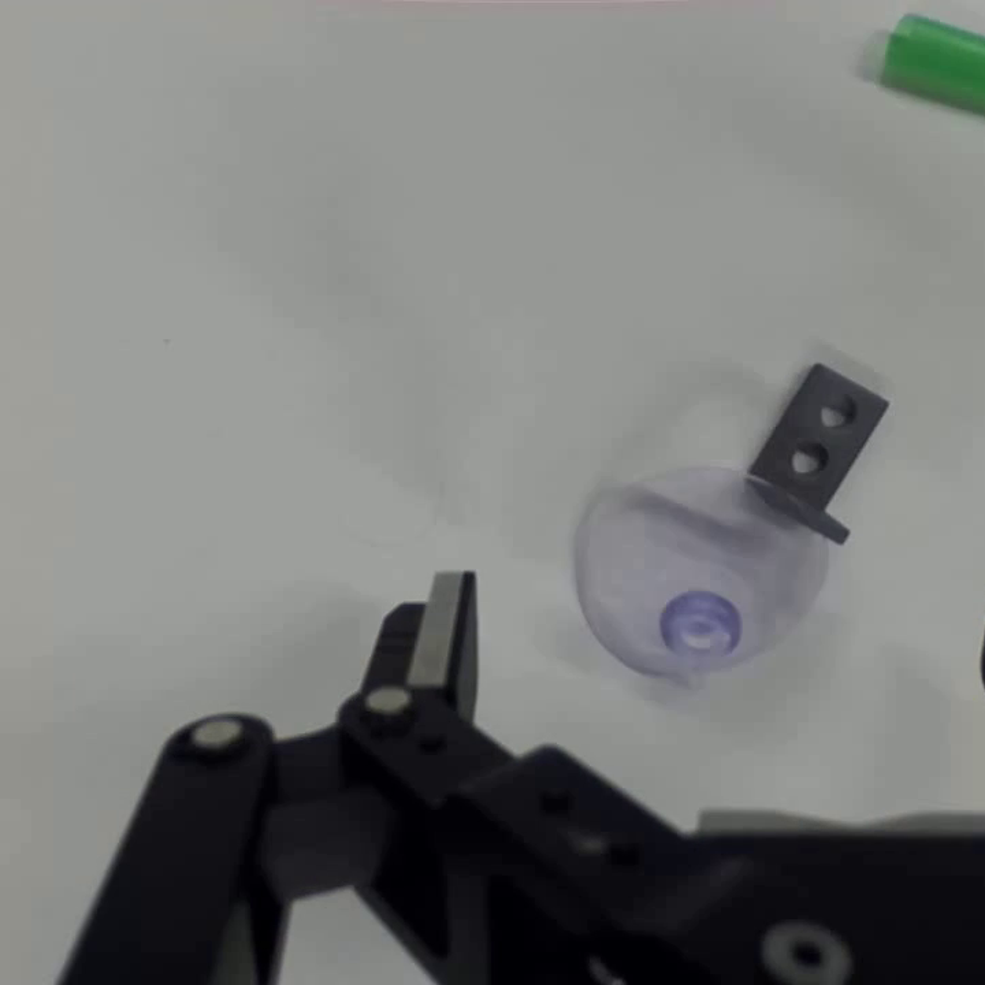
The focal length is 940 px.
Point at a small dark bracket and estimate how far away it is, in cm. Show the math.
Position in the image: (833, 412)
Edges: (791, 516), (863, 386)
Size in pixels = √((863 − 791)² + (516 − 386)²) = 149 px
True size ≈ 2.7 cm
Distance = focal length × true size / size in pixels = 940 × 2.7 / 149 = 17.0 cm
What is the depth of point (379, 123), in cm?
15.7
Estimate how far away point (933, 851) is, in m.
0.09
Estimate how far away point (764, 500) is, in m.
0.17
